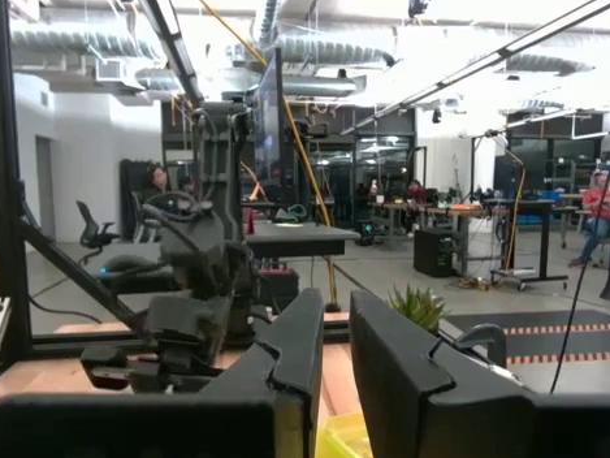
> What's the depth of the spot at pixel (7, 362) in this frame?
0.666 metres
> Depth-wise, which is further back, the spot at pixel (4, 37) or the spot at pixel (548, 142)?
the spot at pixel (548, 142)
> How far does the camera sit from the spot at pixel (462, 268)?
4.629 metres
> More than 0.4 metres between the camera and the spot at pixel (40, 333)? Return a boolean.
true
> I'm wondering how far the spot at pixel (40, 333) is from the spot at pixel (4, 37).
0.507 metres
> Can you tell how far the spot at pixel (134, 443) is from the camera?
0.035 metres
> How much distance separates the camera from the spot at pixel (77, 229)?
5.411 metres
